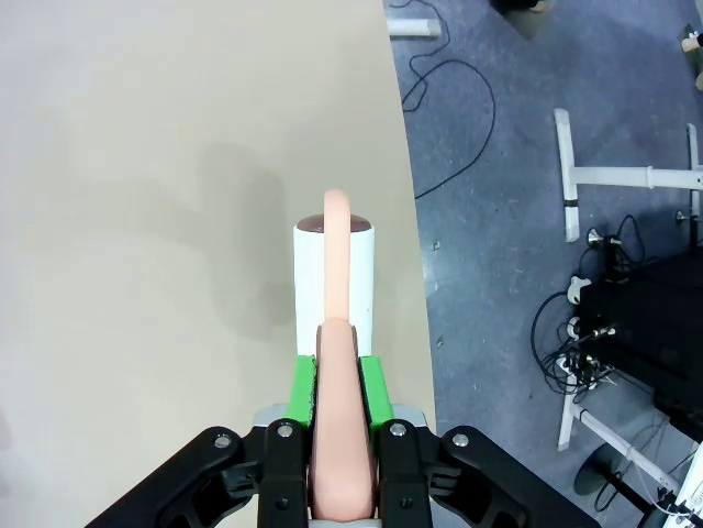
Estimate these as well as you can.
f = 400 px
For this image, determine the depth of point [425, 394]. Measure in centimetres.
Estimated at 35.0 centimetres.
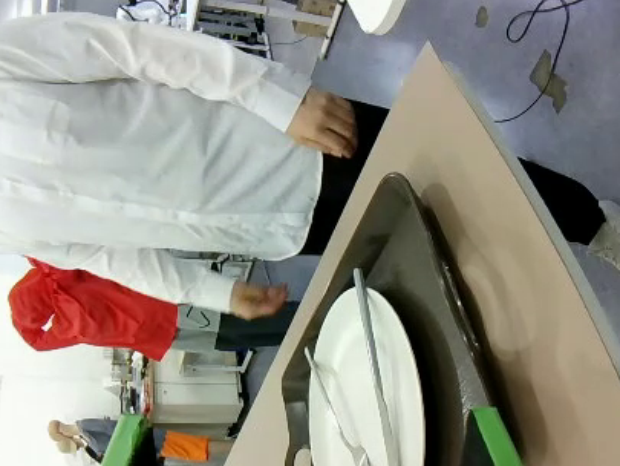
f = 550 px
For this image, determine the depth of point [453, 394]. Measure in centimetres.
Estimated at 39.4 centimetres.
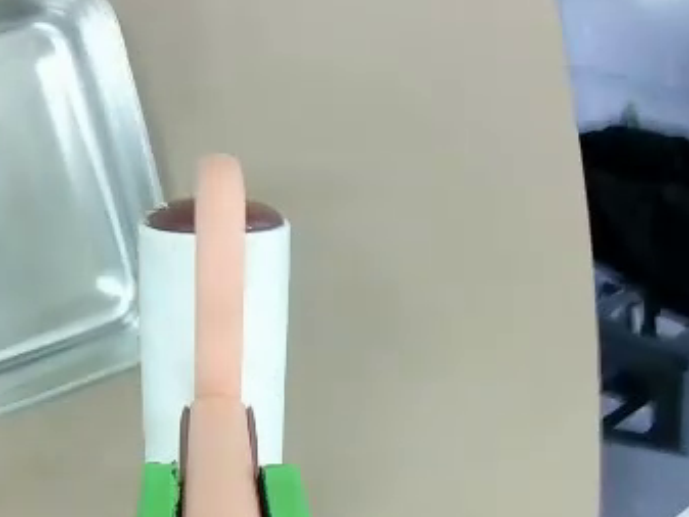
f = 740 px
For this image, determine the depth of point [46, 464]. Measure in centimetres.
Estimated at 37.3 centimetres.
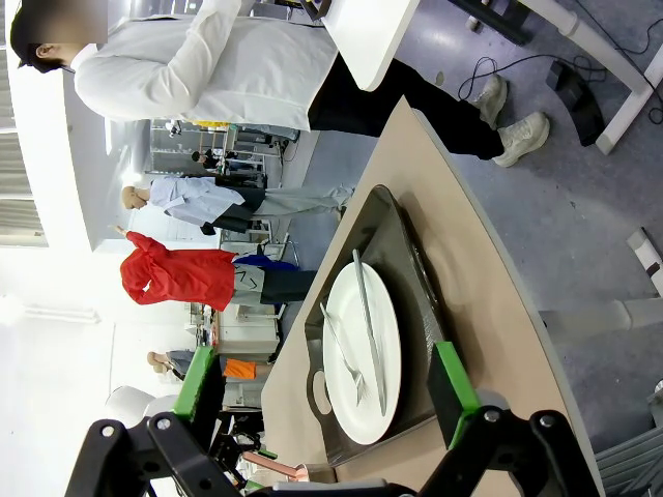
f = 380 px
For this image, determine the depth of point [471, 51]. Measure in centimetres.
Estimated at 150.1 centimetres.
